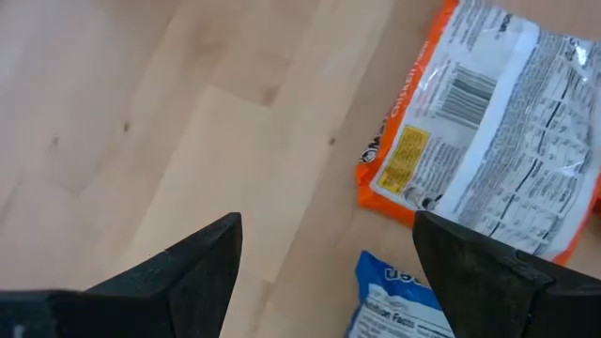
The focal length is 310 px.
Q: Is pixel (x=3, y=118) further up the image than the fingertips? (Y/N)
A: Y
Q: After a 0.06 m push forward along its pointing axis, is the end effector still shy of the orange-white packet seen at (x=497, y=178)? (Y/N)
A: N
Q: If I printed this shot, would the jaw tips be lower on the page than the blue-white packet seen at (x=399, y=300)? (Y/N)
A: N
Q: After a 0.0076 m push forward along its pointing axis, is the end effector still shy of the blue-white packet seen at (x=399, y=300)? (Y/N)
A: Y
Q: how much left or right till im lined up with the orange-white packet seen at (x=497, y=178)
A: 8.5 cm right
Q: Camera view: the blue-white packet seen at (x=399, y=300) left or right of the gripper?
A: right
